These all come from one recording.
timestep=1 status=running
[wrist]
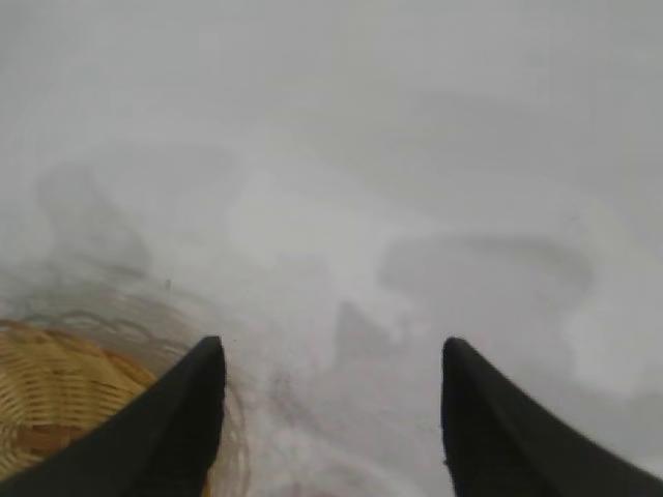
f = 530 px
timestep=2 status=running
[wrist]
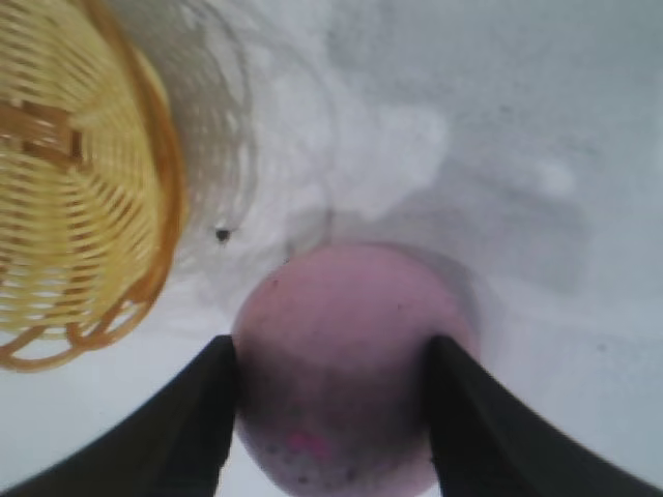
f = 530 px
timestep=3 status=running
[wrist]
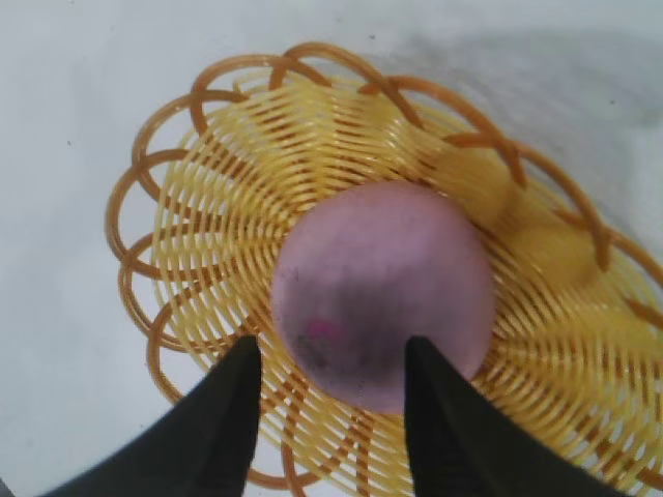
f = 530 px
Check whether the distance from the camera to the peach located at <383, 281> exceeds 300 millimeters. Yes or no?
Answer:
no
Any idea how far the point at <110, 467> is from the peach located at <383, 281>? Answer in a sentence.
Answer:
The distance from the point at <110, 467> to the peach located at <383, 281> is 70 millimeters.
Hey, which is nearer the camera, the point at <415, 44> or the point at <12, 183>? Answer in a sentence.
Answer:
Of the point at <415, 44> and the point at <12, 183>, the lower depth value goes to the point at <415, 44>.
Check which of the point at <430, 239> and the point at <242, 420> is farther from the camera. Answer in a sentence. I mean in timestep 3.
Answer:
Between the point at <430, 239> and the point at <242, 420>, the object deeper in the scene is the point at <430, 239>.
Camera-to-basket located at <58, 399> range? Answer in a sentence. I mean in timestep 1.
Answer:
From where the picture was taken, the basket located at <58, 399> is about 255 millimeters away.
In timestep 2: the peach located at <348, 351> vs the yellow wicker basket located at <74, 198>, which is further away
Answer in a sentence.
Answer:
Comparing the peach located at <348, 351> with the yellow wicker basket located at <74, 198>, the object at greater depth is the yellow wicker basket.
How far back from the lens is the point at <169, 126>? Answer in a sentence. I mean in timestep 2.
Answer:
The distance between the lens and the point at <169, 126> is 114 millimeters.
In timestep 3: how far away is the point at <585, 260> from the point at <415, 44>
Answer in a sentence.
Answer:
distance from the point at <415, 44> to the point at <585, 260> is roughly 80 millimeters
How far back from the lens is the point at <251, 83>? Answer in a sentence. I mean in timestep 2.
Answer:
From where the picture was taken, the point at <251, 83> is about 139 millimeters away.
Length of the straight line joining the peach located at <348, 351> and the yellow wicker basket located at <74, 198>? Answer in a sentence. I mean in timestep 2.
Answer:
The 3D distance between the peach located at <348, 351> and the yellow wicker basket located at <74, 198> comes to 95 millimeters.
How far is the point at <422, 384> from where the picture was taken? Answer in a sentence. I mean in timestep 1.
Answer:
The distance between the lens and the point at <422, 384> is 221 millimeters.
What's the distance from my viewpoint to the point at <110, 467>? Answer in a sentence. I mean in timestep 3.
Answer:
The depth of the point at <110, 467> is 72 millimeters.
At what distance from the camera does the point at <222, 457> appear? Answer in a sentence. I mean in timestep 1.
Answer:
Looking through the camera, the point at <222, 457> is about 239 millimeters away.
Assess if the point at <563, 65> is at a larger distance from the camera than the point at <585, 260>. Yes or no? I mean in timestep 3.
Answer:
yes
